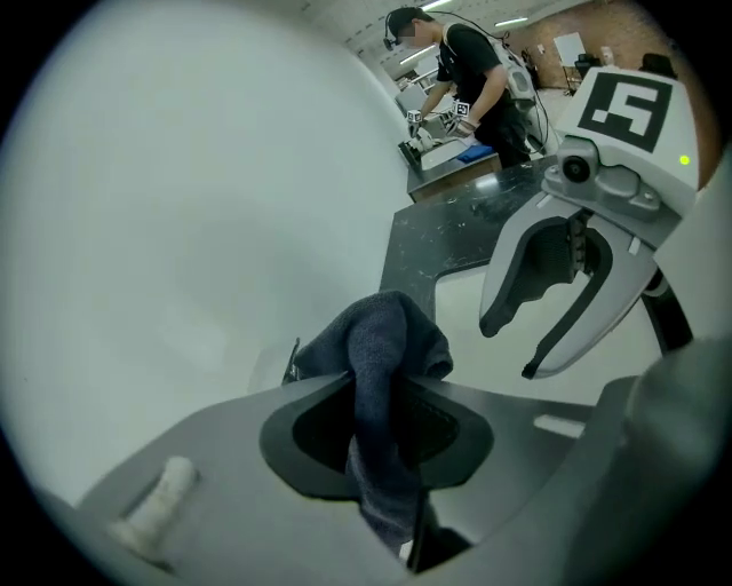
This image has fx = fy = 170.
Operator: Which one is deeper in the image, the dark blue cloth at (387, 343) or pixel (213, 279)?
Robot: Pixel (213, 279).
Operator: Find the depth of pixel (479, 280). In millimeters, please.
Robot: I'd say 234 mm.
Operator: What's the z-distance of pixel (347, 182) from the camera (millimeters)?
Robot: Depth: 374 mm.
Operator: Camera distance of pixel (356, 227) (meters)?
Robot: That's 0.362 m.
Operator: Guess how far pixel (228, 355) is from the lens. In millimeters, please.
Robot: Estimated at 139 mm.
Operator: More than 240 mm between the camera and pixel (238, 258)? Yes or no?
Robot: no
